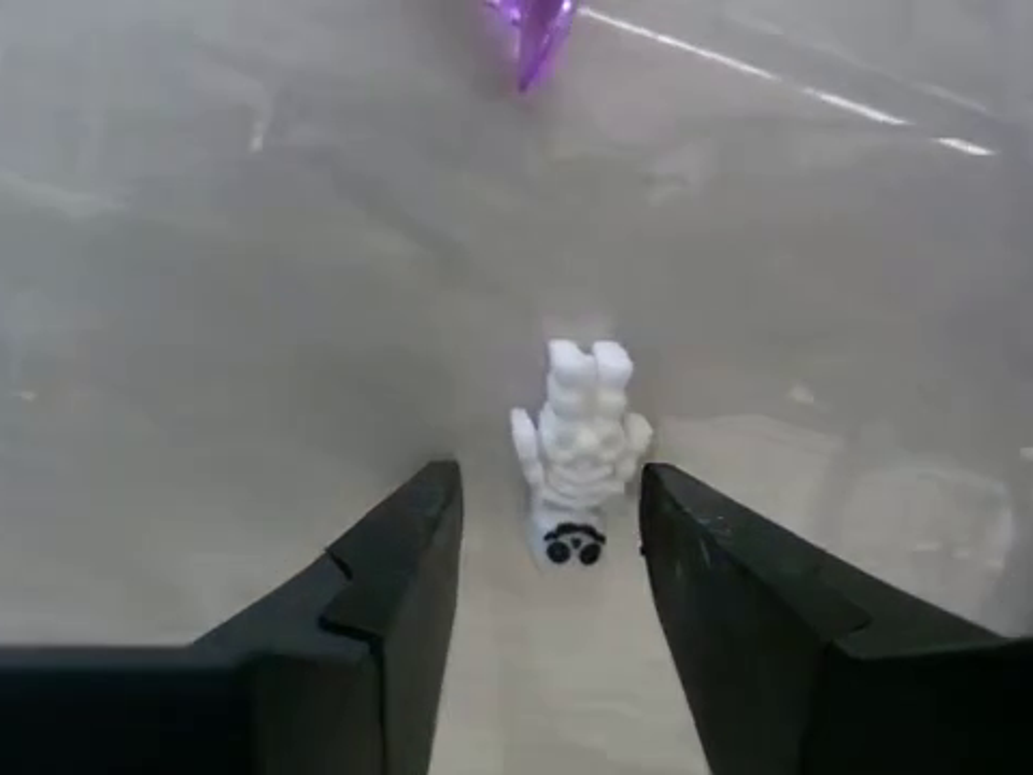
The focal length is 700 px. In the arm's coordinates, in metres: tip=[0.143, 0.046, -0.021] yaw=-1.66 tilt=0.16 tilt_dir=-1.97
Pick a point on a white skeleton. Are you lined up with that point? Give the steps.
White skeleton: at (582, 448)
Spot straight below the gripper: (565, 503)
Gap right in the picture ≈ 0.000 m
Gap up in the picture ≈ 0.015 m
Picture right, in the arm's axes = (cos(yaw), sin(yaw)) = (cos(-1.66), sin(-1.66)) = (-0.089, -0.996)
Picture up, in the arm's axes = (-sin(yaw), cos(yaw)) = (0.996, -0.089)
Move = gap right * picture right + gap up * picture up = 0.000 * (-0.089, -0.996) + 0.015 * (0.996, -0.089) = (0.015, -0.001) m
Target = tip + move = (0.143, 0.046) + (0.015, -0.001) = (0.158, 0.045) m
Distance to move = sqrt(0.015^2 + (-0.001)^2) = 0.015 m
Lined up (within 0.02 m)? 0.015 < 0.02, so yes
